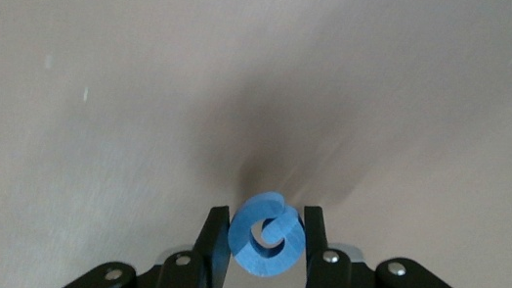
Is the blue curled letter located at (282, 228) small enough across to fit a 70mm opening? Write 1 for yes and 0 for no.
1
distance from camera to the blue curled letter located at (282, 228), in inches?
I'd say 5.8in.
